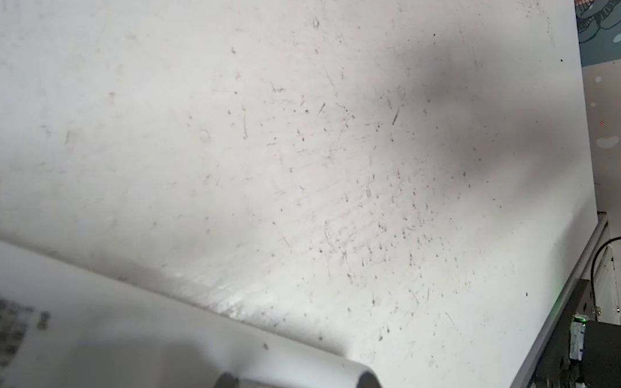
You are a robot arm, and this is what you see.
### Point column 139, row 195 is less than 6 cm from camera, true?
no

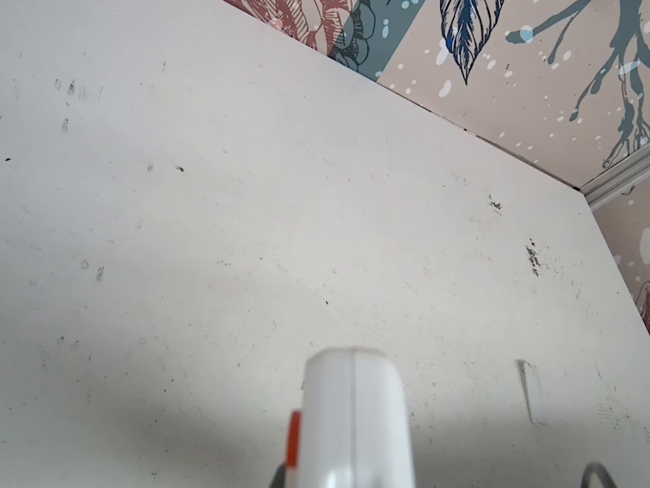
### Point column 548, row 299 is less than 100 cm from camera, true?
yes

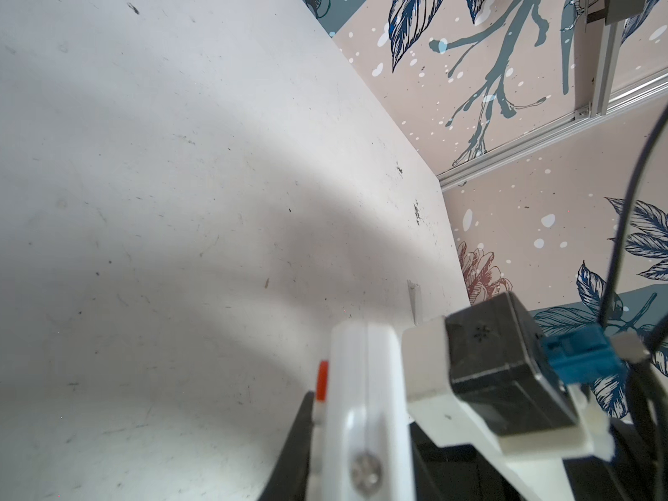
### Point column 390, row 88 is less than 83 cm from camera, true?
yes

